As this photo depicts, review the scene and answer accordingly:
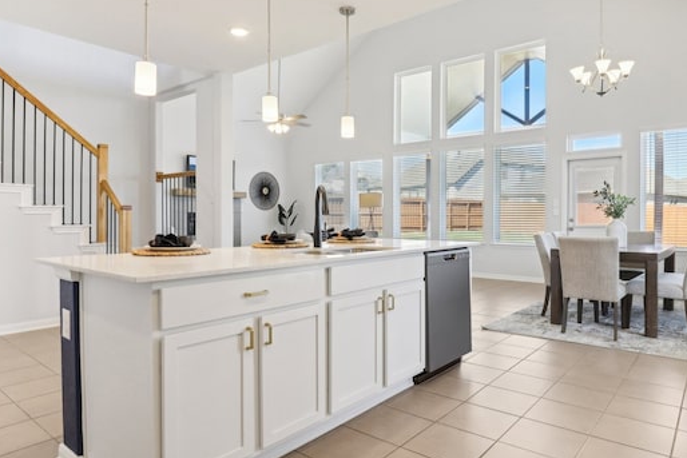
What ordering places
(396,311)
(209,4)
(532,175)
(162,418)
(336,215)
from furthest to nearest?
1. (336,215)
2. (532,175)
3. (209,4)
4. (396,311)
5. (162,418)

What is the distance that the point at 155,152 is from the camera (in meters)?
7.63

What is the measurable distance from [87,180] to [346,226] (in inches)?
193

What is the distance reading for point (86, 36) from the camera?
4486 millimetres

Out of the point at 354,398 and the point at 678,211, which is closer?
the point at 354,398

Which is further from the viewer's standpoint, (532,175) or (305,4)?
(532,175)

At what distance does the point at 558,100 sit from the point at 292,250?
19.4 ft

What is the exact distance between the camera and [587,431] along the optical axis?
2.44 meters

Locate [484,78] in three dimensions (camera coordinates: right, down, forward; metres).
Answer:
(2.41, -2.58, 7.89)

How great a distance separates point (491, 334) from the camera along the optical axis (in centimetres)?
437

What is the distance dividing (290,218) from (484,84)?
5.00 metres

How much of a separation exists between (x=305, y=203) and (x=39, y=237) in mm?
6266

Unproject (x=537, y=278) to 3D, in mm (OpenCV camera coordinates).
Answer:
(3069, 774, 7404)

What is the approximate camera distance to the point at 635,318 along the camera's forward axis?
487cm

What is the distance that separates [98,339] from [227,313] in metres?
0.57

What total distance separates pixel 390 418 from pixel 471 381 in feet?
2.67

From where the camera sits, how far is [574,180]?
23.2 feet

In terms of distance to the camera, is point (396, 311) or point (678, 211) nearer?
point (396, 311)

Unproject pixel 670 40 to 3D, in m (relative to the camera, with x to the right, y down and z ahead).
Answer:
(4.33, -2.50, 6.08)

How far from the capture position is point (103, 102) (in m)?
7.19

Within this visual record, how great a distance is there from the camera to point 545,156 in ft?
23.8

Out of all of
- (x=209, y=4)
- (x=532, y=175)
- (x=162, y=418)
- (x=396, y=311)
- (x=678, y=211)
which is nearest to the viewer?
(x=162, y=418)

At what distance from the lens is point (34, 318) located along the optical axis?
4.66 meters
